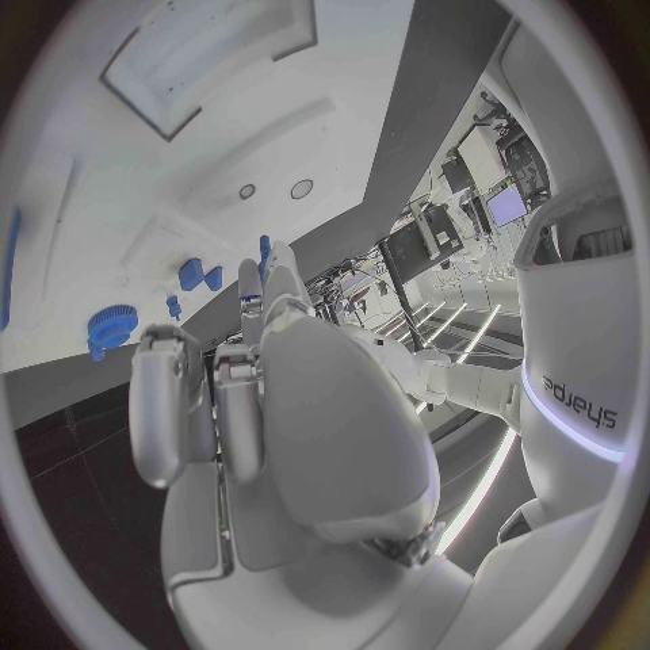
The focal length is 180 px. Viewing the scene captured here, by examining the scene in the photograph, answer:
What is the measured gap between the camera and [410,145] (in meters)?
0.158

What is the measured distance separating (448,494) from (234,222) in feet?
11.160

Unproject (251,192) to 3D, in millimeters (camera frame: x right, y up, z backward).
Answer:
(-53, 82, -123)

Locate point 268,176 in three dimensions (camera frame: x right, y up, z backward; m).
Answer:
(-0.038, 0.089, -0.118)

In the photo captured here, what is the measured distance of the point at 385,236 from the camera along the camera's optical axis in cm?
53.6

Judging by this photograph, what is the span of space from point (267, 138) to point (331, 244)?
292 mm

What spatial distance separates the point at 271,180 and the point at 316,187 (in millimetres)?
53

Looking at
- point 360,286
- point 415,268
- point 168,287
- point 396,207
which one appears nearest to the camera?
point 168,287

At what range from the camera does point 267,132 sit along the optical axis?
0.273ft

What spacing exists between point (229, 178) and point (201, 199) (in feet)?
0.078

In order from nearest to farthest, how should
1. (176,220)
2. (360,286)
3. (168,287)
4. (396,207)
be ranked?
(176,220)
(168,287)
(396,207)
(360,286)

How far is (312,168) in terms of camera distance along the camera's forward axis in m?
0.134

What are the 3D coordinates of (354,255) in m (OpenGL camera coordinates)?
(0.113, 0.180, -0.570)

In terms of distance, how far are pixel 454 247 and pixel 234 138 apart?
1.476 meters

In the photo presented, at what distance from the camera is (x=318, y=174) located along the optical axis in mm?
144

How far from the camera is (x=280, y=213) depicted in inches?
6.67

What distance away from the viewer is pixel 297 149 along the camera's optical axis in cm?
10.8

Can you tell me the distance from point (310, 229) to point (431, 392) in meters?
0.417

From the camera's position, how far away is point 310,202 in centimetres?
18.0

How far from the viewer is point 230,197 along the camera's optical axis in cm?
11.4

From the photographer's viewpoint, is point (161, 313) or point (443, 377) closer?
point (161, 313)

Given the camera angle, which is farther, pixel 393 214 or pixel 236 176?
pixel 393 214
